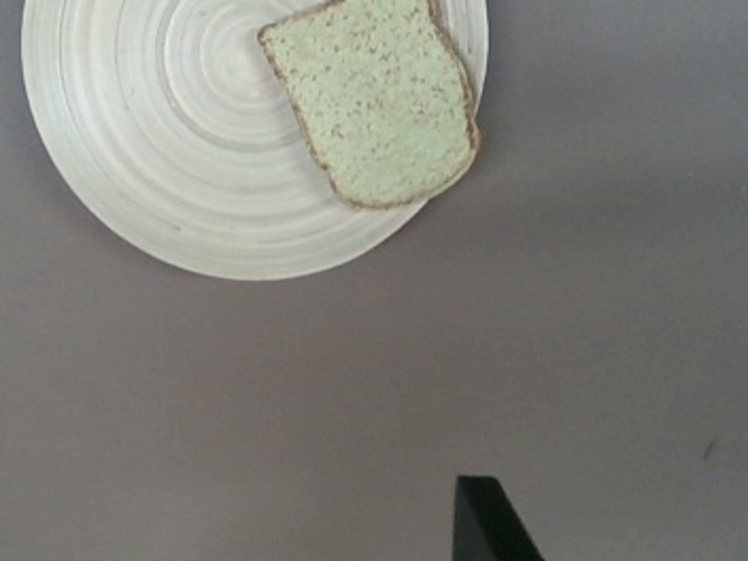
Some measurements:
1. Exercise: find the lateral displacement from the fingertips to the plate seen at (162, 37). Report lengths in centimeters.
From here, 6.0 centimeters to the left.
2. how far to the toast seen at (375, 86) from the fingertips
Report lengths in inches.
About 16.0 inches from the toast seen at (375, 86).
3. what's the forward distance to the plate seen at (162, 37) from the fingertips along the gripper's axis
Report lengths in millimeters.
I'd say 413 millimeters.
